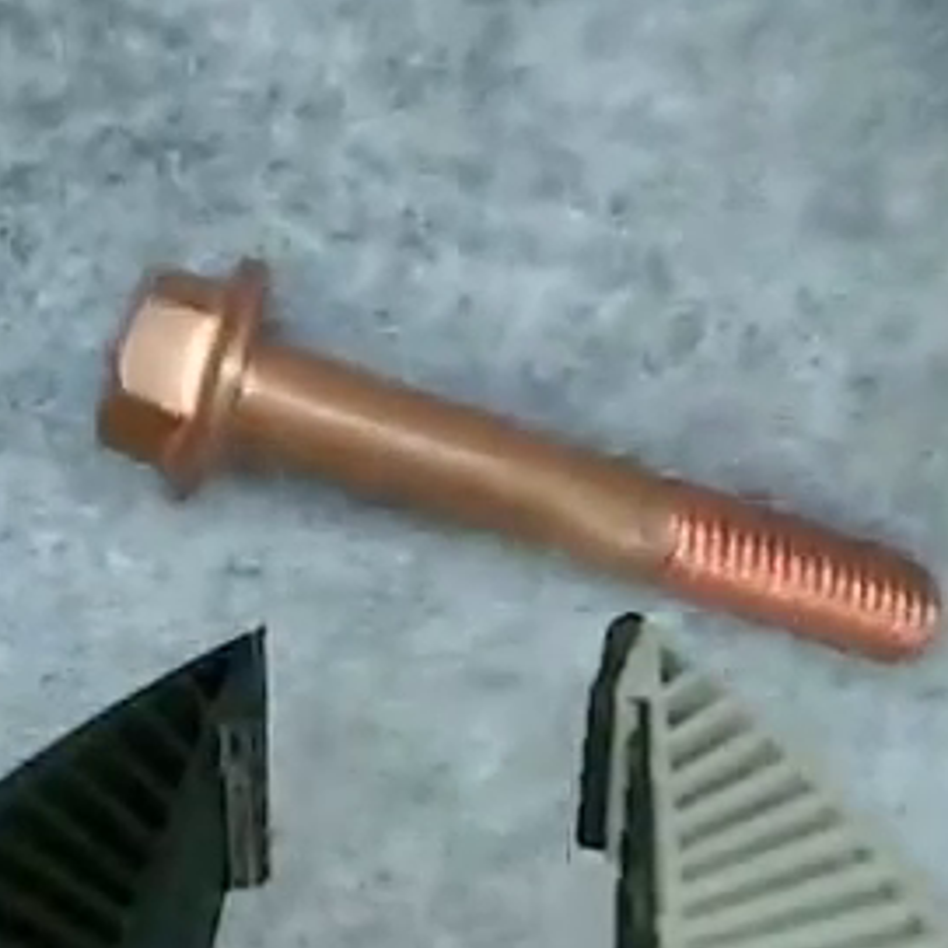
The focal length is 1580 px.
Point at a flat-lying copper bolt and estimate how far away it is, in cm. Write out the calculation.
Location: (505, 463)
Endpoints: (114, 352), (805, 517)
Span in the image = √((805 − 114)² + (517 − 352)²) = 710 px
Actual span ≈ 6.0 cm
Distance = focal length × actual span ÷ span in the image = 1580 × 6.0 ÷ 710 = 13.4 cm
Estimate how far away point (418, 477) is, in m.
0.130
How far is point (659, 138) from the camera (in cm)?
12.7
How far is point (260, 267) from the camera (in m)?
0.127
